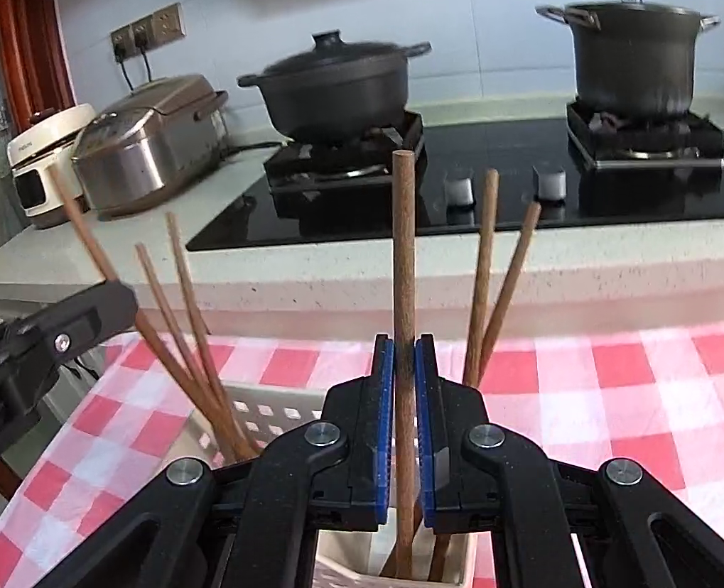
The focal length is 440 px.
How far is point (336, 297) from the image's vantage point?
0.427 m

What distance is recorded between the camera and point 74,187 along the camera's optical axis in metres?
0.816

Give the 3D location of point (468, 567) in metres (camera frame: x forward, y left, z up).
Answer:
(0.162, -0.043, -0.122)

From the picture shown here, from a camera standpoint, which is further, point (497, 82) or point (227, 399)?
point (497, 82)

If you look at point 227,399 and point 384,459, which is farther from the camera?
point 227,399

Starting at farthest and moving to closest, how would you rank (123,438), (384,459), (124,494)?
1. (123,438)
2. (124,494)
3. (384,459)

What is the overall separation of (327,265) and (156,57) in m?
0.899

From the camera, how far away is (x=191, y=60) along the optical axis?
91.1 cm

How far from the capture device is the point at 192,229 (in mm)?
600

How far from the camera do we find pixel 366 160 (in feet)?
1.941

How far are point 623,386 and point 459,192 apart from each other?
10.45 inches

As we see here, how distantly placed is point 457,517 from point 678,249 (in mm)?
391

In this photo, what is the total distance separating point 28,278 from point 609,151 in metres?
0.948

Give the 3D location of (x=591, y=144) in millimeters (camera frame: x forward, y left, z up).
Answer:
(495, -300, 192)

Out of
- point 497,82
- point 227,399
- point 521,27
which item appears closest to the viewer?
point 227,399

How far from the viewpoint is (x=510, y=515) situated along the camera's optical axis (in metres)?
0.059

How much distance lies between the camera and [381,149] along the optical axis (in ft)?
1.895

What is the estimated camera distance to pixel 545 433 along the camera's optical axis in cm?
32.6

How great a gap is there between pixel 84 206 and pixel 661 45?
44.24 inches

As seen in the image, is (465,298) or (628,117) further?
(628,117)

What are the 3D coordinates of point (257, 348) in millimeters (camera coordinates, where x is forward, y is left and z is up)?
(504, 123, -65)

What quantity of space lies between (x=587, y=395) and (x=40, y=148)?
1070mm

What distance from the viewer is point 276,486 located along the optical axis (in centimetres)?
6.8
